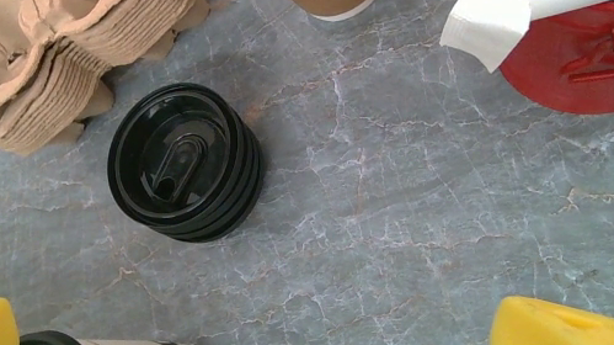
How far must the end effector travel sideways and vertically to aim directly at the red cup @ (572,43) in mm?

right: 117, up: 27

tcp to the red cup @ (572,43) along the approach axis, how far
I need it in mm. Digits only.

103

